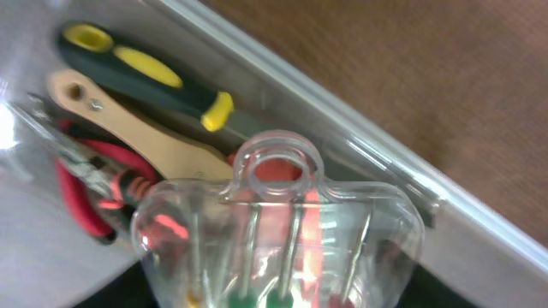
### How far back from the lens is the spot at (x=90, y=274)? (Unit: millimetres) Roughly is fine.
Looks like 224 millimetres.

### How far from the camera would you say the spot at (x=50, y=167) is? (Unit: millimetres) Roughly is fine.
It's roughly 201 millimetres from the lens.

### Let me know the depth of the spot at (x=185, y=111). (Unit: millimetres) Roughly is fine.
Approximately 172 millimetres.

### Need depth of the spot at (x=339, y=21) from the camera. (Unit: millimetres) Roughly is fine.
Roughly 168 millimetres.

